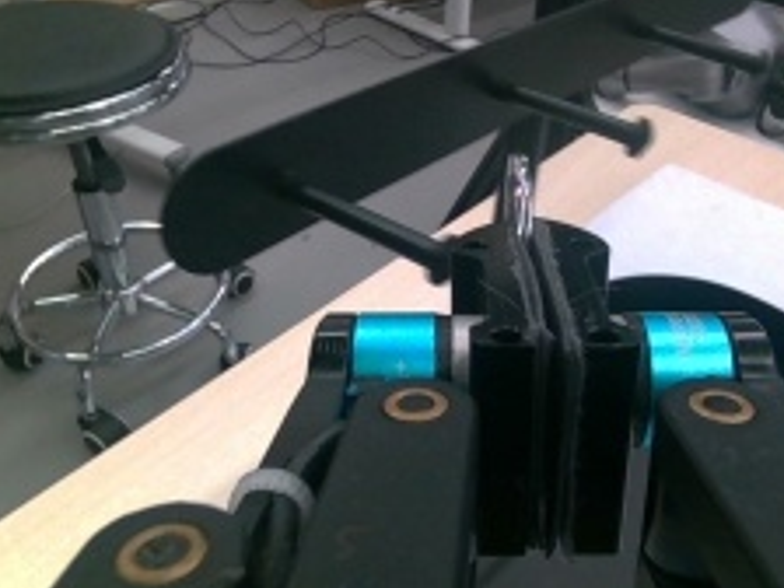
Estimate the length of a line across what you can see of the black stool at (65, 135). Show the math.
Physical size ≈ 54.9 cm
Edges: (15, 3), (150, 353)
Size in the image = √((150 − 15)² + (353 − 3)²) = 375 px
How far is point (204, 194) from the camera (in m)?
0.141
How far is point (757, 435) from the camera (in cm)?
6.9
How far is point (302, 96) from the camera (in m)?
1.956
